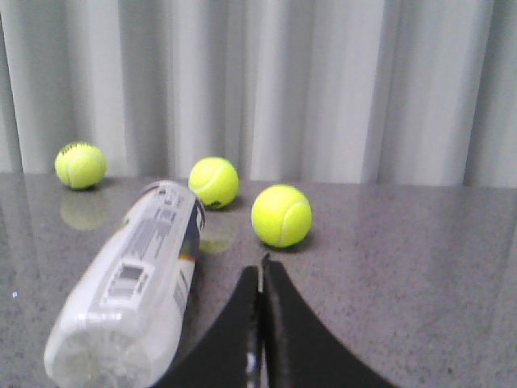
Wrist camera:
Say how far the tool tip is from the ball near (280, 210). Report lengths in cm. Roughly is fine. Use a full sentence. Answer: The distance from the fingertips to the ball near (280, 210) is 30 cm.
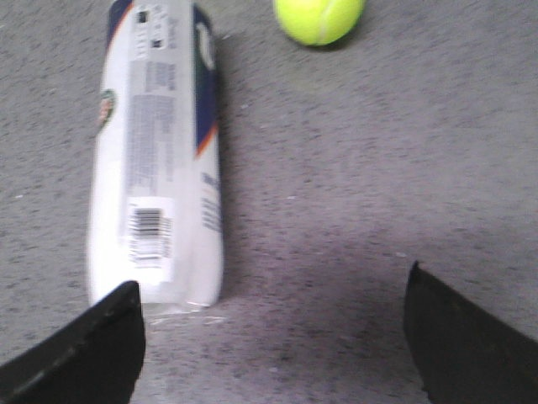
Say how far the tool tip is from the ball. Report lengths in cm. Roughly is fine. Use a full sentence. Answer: The distance from the fingertips to the ball is 25 cm.
